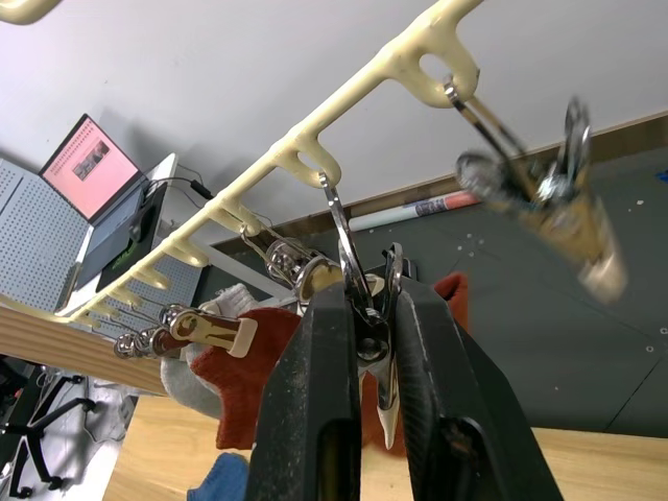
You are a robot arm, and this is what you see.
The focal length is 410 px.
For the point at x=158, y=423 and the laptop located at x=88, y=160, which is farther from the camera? laptop located at x=88, y=160
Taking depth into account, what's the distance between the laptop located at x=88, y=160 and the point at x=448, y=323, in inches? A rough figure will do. 55
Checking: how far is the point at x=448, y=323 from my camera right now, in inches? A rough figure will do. 3
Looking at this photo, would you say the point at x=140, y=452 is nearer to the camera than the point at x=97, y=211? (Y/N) Y
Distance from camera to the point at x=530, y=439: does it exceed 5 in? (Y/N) N
